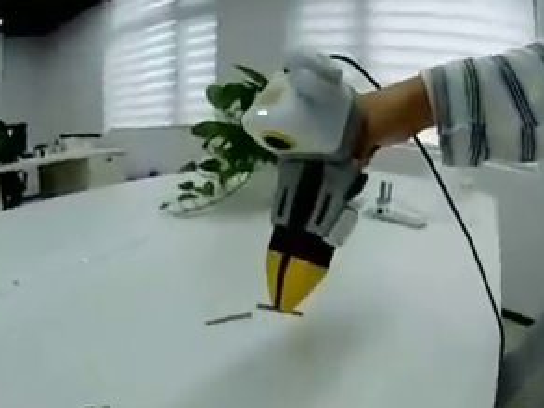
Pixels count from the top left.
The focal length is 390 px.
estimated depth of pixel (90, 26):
165 inches.
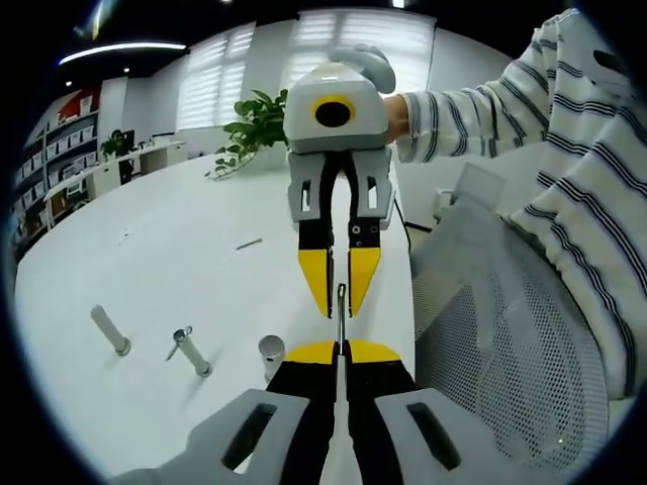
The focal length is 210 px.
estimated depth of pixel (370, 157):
6 inches.
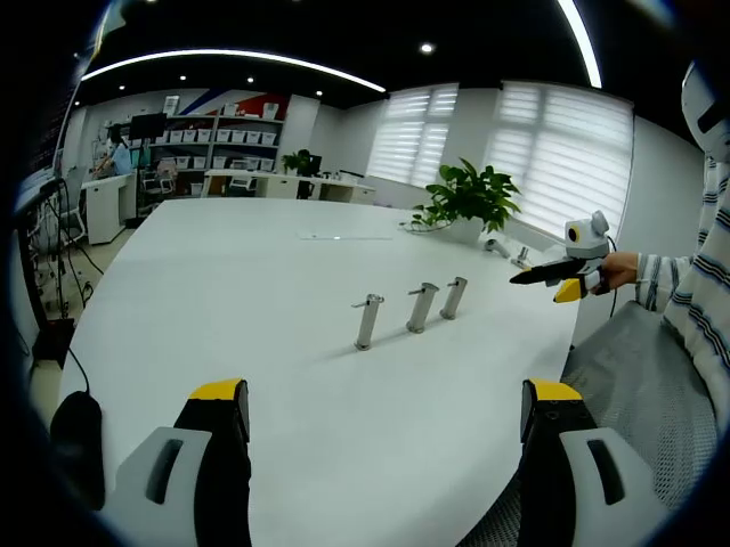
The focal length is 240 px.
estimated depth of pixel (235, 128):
138 inches.
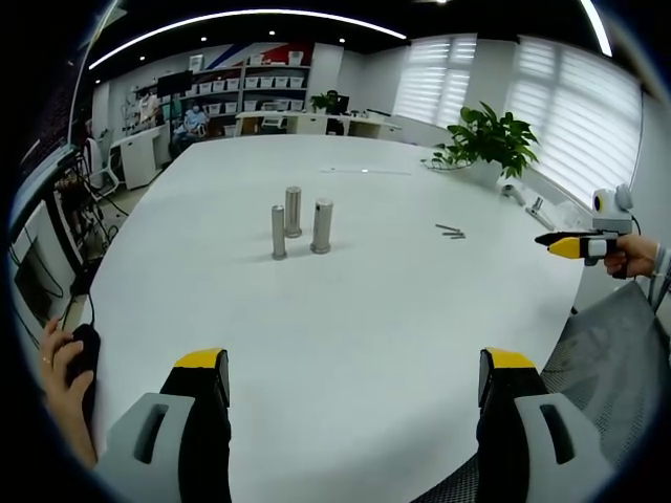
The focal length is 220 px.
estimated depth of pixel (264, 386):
5 inches.
